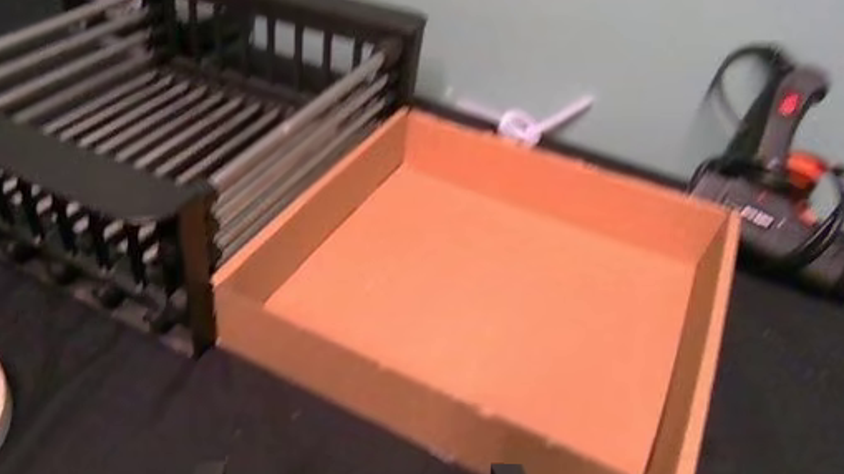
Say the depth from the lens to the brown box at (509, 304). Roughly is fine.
34 cm.
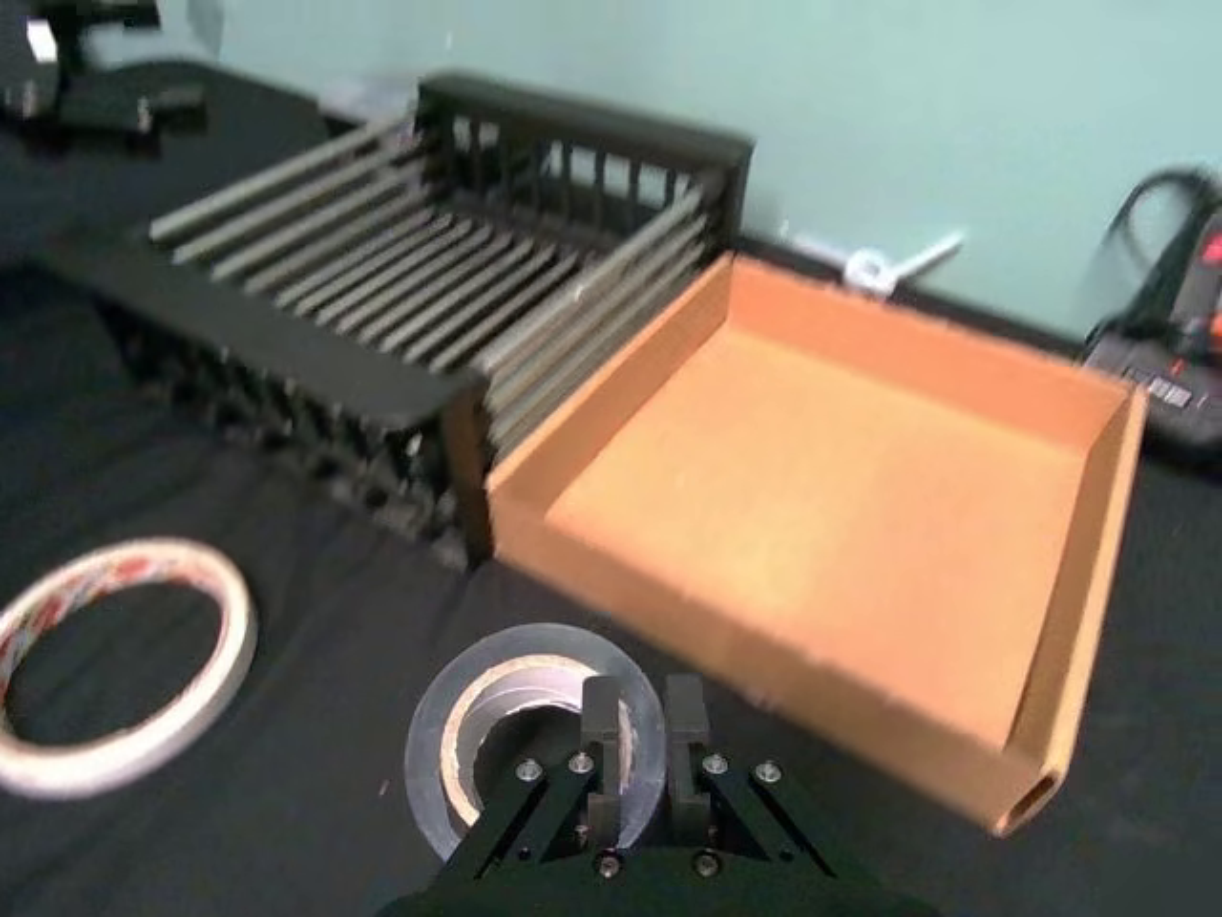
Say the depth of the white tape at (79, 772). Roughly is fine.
23 cm.
